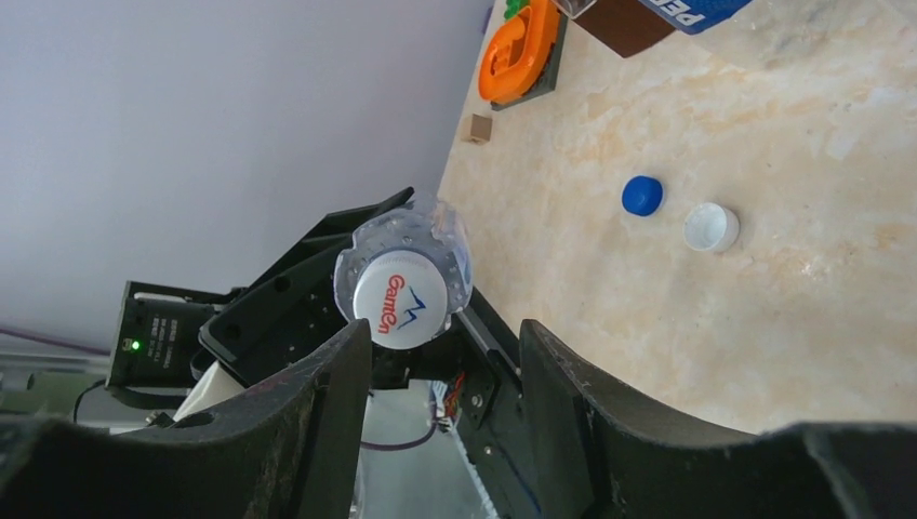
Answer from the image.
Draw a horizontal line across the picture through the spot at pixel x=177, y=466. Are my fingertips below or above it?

Above

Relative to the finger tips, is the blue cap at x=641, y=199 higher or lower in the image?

Higher

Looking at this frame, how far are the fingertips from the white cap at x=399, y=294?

Approx. 20mm

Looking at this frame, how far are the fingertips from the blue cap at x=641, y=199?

Approx. 255mm

